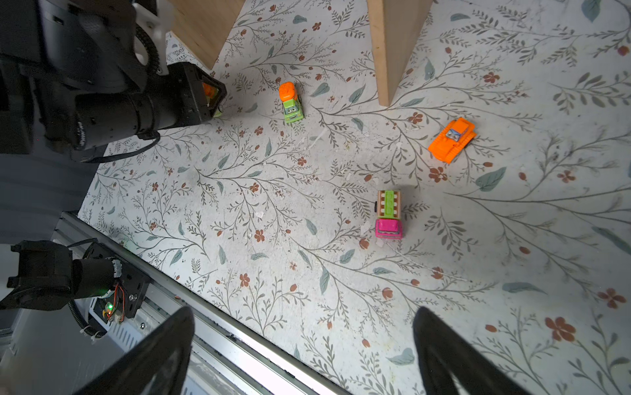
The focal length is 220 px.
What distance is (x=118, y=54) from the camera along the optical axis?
0.170m

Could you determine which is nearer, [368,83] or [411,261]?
[411,261]

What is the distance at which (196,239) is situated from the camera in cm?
38.1

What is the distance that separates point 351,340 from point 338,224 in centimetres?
12.6

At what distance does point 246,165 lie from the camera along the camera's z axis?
1.239 feet

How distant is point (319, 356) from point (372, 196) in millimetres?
193

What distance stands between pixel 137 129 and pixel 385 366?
0.355 m

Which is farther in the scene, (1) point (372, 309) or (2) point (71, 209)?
(2) point (71, 209)

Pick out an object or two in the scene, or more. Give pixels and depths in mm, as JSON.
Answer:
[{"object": "pink-cab truck", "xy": [388, 215], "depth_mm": 241}]

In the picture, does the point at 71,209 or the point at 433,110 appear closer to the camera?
the point at 433,110

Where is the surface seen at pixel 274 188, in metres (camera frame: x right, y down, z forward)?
(-0.046, -0.005, 0.345)

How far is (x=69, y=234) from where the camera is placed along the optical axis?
21.37 inches

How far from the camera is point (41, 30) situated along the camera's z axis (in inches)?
5.89

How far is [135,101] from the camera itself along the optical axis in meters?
0.223

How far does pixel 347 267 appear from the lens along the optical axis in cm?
27.6

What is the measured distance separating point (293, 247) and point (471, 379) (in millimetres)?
254

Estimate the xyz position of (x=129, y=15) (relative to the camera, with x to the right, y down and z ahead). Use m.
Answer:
(-0.135, -0.128, 0.171)

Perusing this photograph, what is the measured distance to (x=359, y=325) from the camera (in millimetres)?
257
